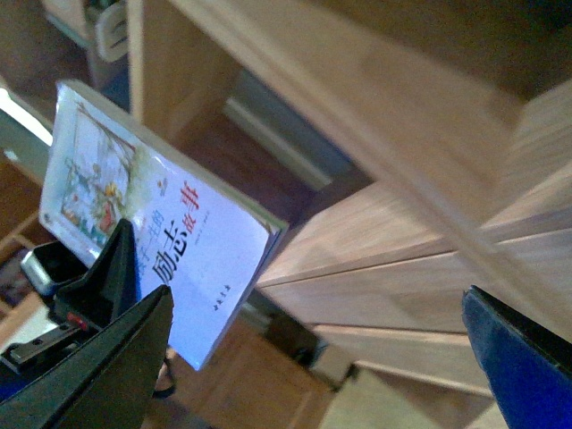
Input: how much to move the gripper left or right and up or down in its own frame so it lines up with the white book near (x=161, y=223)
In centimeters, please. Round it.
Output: Left: 9 centimeters, down: 5 centimeters.
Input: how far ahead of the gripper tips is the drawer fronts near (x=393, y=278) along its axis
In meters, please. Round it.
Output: ~0.25 meters.
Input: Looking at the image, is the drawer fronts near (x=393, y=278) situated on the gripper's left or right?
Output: Right.
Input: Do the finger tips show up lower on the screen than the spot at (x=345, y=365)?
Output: No.
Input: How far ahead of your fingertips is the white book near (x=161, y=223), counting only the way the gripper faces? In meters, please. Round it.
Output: ~0.12 meters.
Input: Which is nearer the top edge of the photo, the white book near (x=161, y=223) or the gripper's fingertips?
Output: The white book near (x=161, y=223).
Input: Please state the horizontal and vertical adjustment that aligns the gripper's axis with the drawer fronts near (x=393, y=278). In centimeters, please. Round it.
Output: Right: 12 centimeters, down: 20 centimeters.
